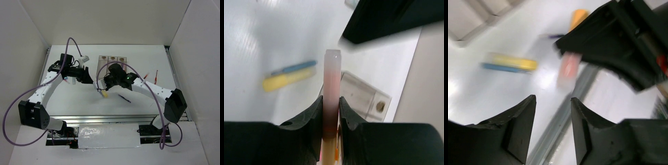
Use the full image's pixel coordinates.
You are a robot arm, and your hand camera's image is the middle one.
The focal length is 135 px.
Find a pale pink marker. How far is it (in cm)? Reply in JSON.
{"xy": [331, 89], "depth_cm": 11.2}
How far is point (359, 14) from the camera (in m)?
0.085
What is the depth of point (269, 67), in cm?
26.3
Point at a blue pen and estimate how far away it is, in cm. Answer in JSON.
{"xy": [294, 67], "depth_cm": 28.5}
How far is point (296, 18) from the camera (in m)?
0.277
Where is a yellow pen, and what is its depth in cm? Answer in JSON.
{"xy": [288, 79], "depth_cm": 27.5}
